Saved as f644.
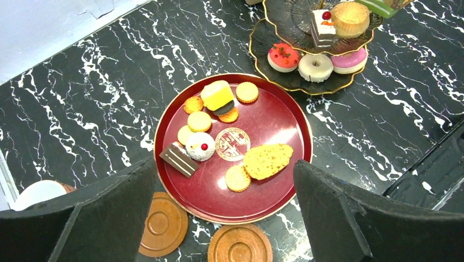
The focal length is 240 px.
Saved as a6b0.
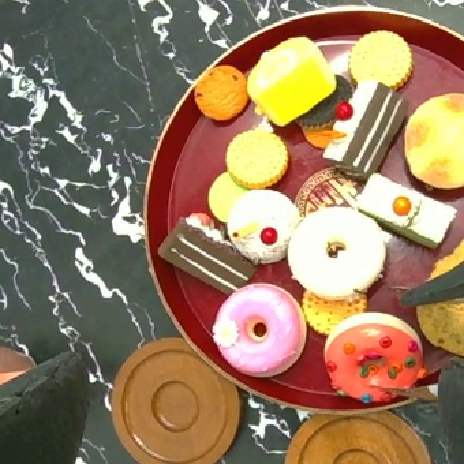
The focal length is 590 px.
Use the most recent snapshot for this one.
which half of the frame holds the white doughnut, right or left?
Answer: right
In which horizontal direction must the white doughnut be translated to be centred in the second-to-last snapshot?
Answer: left
